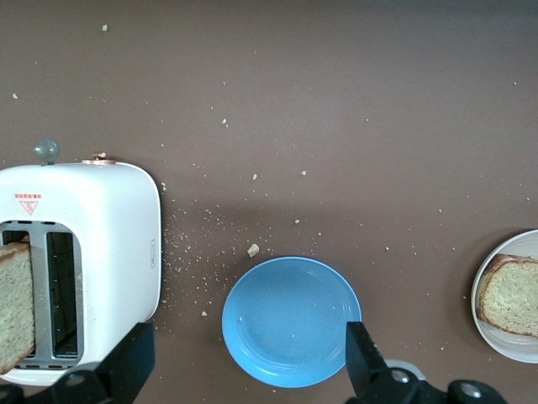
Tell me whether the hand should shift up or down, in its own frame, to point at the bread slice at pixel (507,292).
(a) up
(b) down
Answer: b
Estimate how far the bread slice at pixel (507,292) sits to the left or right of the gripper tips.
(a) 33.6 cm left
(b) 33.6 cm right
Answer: b
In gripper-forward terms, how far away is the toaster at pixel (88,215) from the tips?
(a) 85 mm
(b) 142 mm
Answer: b
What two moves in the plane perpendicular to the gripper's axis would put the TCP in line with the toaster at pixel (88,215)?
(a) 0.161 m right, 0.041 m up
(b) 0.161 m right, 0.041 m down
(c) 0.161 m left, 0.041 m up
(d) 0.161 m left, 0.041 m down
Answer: c
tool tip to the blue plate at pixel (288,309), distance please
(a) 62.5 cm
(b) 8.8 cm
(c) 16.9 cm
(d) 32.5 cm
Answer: d
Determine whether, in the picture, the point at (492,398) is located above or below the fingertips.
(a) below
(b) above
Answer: a
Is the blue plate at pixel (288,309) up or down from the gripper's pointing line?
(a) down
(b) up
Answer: a
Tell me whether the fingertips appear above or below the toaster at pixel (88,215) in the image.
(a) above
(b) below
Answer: b
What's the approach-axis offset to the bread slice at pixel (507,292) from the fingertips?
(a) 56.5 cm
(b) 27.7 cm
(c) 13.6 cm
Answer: b
